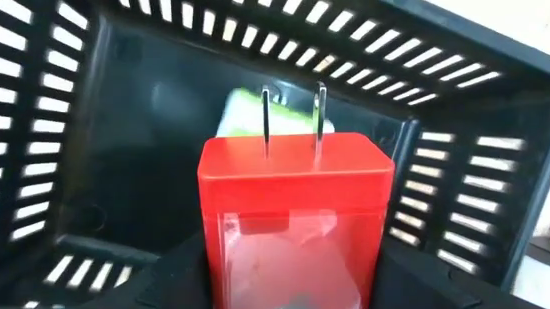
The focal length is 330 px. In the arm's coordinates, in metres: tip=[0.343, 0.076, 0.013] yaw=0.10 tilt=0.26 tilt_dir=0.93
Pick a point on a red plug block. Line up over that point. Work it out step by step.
Red plug block: pixel (294, 235)
Going straight down, the gripper lands at: (289, 239)
Offset right in the picture ≈ -0.007 m
Offset up in the picture ≈ 0.012 m
Picture right, in the arm's axes = (cos(yaw), sin(yaw)) = (cos(0.10), sin(0.10)) = (0.995, 0.100)
Picture up, in the arm's axes = (-sin(yaw), cos(yaw)) = (-0.100, 0.995)
Move = offset right * picture right + offset up * picture up = -0.007 * (0.995, 0.100) + 0.012 * (-0.100, 0.995) = (-0.008, 0.011) m
Target = tip + move = (0.343, 0.076) + (-0.008, 0.011) = (0.335, 0.087) m
Distance to move = sqrt((-0.008)^2 + 0.011^2) = 0.014 m
Lined up before moving (within 0.02 m)? 0.014 < 0.02, so yes
